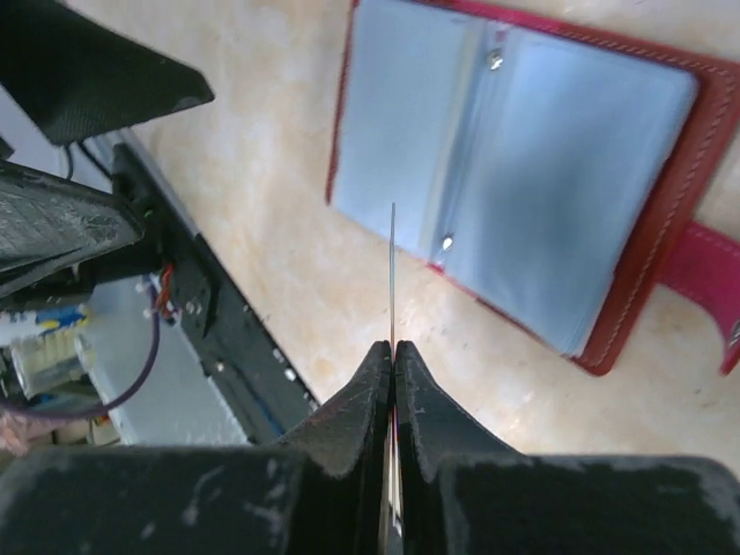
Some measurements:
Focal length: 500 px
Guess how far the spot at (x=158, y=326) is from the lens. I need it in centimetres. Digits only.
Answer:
51.6
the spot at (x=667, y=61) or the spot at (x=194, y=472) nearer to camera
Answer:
spot at (x=194, y=472)
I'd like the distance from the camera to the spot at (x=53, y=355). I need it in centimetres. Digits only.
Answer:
84.7
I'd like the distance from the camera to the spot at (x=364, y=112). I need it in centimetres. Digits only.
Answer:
21.5
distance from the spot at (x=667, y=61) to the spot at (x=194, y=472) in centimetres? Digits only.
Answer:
15.0
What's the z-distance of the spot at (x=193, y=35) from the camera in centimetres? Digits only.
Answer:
33.6
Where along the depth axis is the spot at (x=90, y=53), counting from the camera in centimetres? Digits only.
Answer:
19.5
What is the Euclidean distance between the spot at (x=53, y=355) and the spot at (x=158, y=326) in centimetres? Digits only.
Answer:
45.5
